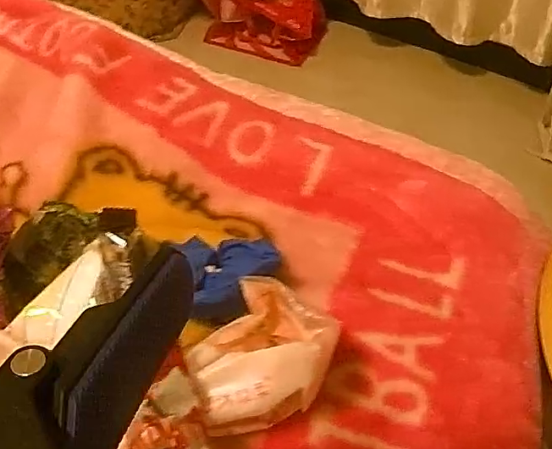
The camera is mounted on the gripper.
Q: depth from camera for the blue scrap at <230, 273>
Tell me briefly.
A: Estimated at 10.7 inches.
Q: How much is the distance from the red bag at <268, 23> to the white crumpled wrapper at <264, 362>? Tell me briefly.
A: The distance is about 53.9 inches.
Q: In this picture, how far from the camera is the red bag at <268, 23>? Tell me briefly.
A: Somewhere near 56.2 inches.
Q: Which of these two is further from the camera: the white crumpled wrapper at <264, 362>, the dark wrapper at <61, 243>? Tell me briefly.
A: I'd go with the dark wrapper.
